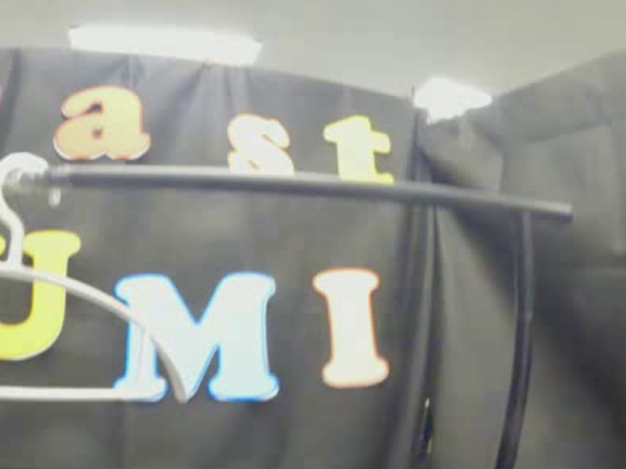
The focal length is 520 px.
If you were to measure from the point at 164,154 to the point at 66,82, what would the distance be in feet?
1.245

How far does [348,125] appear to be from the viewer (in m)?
1.469

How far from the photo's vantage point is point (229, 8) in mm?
3118

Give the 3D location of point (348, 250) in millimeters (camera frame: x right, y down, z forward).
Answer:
(91, 44, 1302)

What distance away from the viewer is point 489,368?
3.825 feet

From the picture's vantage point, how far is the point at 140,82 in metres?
1.290

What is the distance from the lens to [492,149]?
133.1 centimetres

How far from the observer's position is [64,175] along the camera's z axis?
357mm

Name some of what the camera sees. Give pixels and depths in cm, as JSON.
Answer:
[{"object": "rail", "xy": [128, 176], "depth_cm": 38.2}]

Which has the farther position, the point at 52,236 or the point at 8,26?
the point at 8,26

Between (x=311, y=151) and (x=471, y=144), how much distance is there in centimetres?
45.9

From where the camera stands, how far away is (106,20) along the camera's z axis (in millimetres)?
3118

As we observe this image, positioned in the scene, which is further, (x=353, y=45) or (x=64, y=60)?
(x=353, y=45)

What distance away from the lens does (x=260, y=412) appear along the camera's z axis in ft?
3.463

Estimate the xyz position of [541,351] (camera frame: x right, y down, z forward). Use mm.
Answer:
(526, 254, 1028)

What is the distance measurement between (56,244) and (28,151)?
329 millimetres

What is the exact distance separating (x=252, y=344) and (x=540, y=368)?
0.661 meters

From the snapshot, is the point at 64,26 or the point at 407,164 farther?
the point at 64,26
